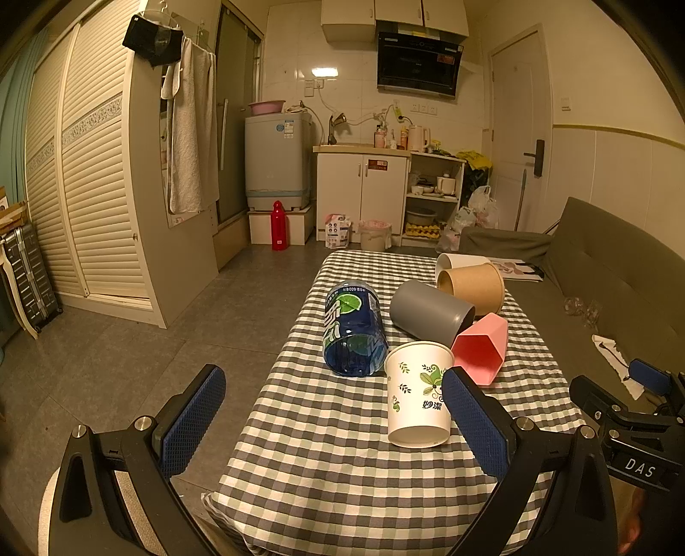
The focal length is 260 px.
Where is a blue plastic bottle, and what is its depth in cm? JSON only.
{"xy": [352, 329], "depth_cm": 25.7}
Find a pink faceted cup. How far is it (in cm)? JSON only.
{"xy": [481, 352], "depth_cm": 27.4}
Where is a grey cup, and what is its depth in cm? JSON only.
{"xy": [430, 309], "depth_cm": 30.4}
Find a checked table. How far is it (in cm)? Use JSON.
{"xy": [342, 448], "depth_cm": 20.2}
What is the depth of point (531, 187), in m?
1.294
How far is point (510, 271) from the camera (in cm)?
101.1
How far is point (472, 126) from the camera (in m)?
1.847
